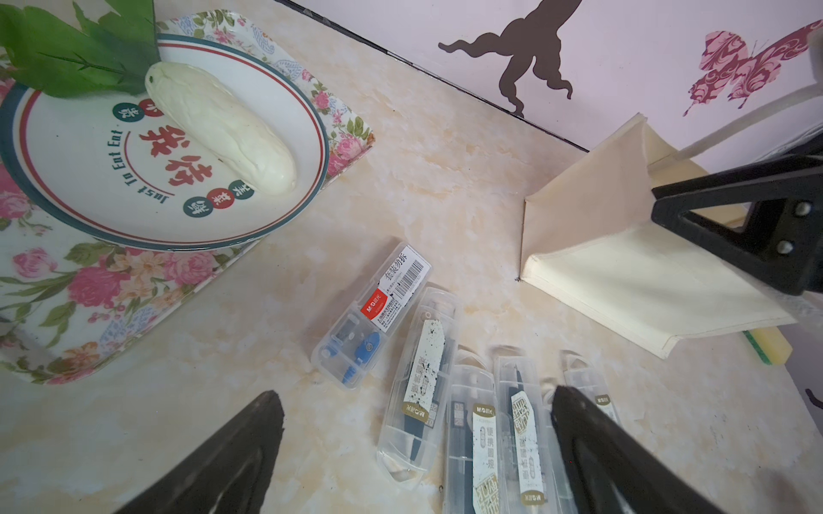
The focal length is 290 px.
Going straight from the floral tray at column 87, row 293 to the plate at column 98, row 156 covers 0.094 m.
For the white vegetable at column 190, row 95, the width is 0.040 m.
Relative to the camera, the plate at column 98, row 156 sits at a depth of 0.203 m.
